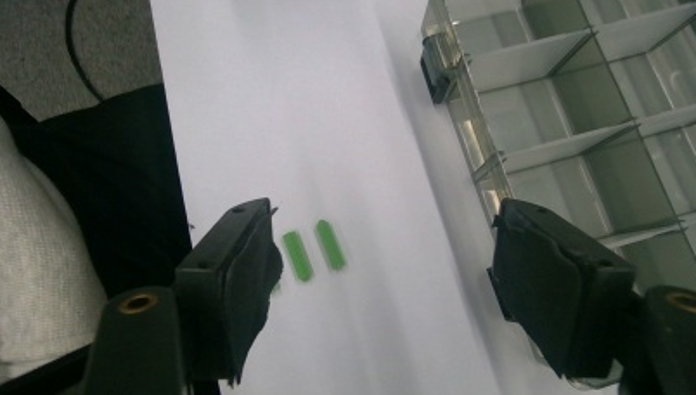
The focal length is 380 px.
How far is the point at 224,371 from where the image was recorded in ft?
0.231

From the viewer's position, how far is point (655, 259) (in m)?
0.171

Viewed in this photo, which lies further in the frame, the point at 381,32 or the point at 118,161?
the point at 118,161

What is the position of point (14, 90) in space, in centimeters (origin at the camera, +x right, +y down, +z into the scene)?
(-77.6, -24.8, 87.8)

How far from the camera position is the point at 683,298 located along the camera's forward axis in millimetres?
61

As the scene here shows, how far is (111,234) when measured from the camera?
272 mm

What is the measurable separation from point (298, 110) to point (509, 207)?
0.146 meters

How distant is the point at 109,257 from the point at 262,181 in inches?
5.82

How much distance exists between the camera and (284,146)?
0.672ft

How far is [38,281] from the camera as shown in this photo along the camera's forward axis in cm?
18.8

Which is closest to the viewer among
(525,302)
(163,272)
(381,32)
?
(525,302)

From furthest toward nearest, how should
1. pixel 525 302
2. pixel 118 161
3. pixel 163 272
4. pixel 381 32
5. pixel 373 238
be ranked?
pixel 118 161, pixel 163 272, pixel 381 32, pixel 373 238, pixel 525 302

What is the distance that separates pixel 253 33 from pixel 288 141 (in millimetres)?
70

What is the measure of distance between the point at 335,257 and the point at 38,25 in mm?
1126

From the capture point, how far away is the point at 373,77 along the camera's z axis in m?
0.214

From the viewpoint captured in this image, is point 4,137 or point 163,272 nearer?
point 4,137

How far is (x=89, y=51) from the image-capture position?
0.898 metres

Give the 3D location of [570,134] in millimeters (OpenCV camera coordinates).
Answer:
(123, -35, 206)

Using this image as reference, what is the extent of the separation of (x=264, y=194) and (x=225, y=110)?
53 mm

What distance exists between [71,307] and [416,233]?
180 mm

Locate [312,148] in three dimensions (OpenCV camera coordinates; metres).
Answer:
(-0.019, -0.027, 0.205)

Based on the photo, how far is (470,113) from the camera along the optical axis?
173mm
